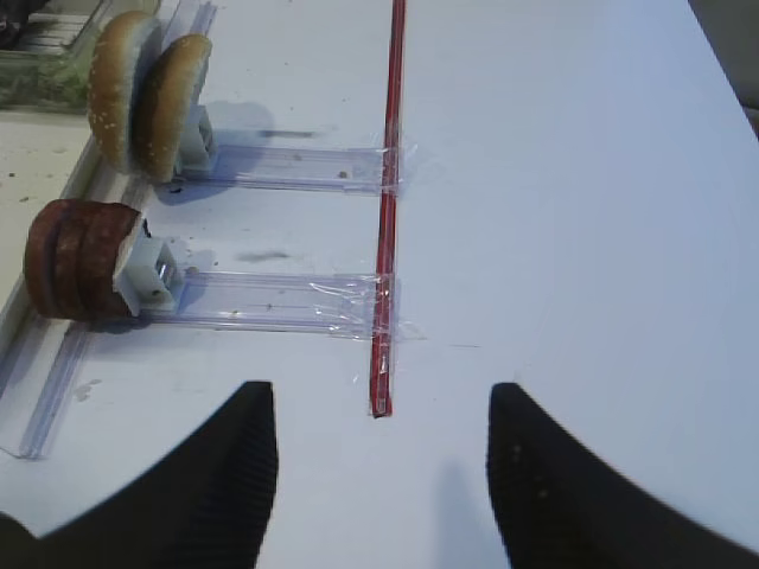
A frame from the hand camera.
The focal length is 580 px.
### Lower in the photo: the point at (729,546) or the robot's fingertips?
In the photo, the point at (729,546) appears lower than the robot's fingertips.

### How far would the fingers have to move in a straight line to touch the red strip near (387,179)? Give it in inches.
The red strip near (387,179) lies roughly 11.5 inches from the fingertips.

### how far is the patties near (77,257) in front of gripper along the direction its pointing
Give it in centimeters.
Moving straight along its axis, the tool tip reaches the level of the patties near (77,257) after 16.6 centimeters.

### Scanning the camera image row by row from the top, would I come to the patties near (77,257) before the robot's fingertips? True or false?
True.

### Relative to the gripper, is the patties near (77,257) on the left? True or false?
true

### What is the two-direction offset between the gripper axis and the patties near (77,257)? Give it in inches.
The in-plane displacement from the gripper axis to the patties near (77,257) amounts to 5.7 inches left and 1.0 inches down.

